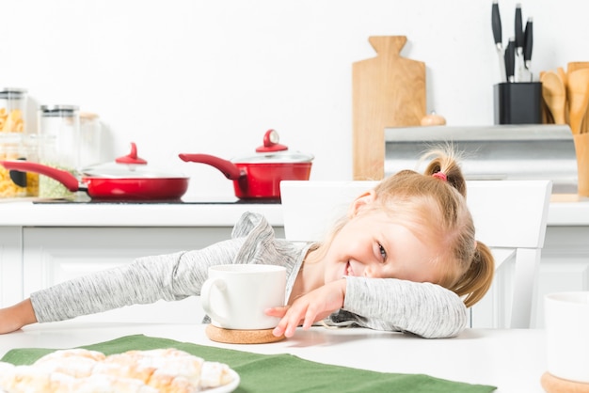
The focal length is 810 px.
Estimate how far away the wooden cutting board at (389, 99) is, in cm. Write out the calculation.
Endpoints: (380, 35), (380, 179)
Real span ≈ 38.5 cm
Span in pixels = 179 − 35 = 144 px
Depth = focal length × real span ÷ span in pixels = 810 × 38.5 ÷ 144 = 216.6 cm
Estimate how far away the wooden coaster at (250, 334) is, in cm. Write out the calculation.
Endpoints: (205, 333), (284, 339)
Real span ≈ 7.8 cm
Span in pixels = √((284 − 205)² + (339 − 333)²) = 79 px
Depth = focal length × real span ÷ span in pixels = 810 × 7.8 ÷ 79 = 80.0 cm
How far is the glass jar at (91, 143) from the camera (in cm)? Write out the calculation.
Endpoints: (90, 112), (90, 165)
Real span ≈ 14.5 cm
Span in pixels = 165 − 112 = 53 px
Depth = focal length × real span ÷ span in pixels = 810 × 14.5 ÷ 53 = 221.6 cm
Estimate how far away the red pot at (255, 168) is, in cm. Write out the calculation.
Endpoints: (179, 155), (312, 160)
Real span ≈ 30.3 cm
Span in pixels = √((312 − 179)² + (160 − 155)²) = 133 px
Depth = focal length × real span ÷ span in pixels = 810 × 30.3 ÷ 133 = 184.5 cm
